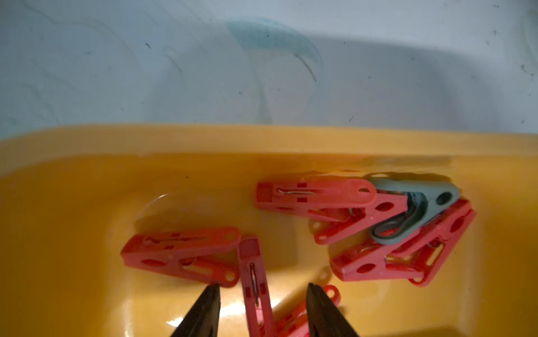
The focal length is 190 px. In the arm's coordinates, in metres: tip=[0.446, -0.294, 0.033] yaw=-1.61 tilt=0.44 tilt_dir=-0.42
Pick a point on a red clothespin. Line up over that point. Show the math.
Red clothespin: pixel (249, 249)
Going straight down, the gripper lands at: (261, 279)
Gap right in the image ~ -0.006 m
Gap up in the image ~ 0.015 m
Image right, in the arm's axes = (cos(yaw), sin(yaw)) = (cos(-1.61), sin(-1.61)) = (-0.039, -0.999)
Image up, in the arm's axes = (-sin(yaw), cos(yaw)) = (0.999, -0.039)
Move = gap right * image right + gap up * image up = -0.006 * (-0.039, -0.999) + 0.015 * (0.999, -0.039) = (0.015, 0.005) m
Target = tip + move = (0.446, -0.294) + (0.015, 0.005) = (0.461, -0.289) m
Distance to move = sqrt(0.015**2 + 0.005**2) = 0.016 m
Lined up before moving (within 0.02 m)? 0.016 < 0.02, so yes
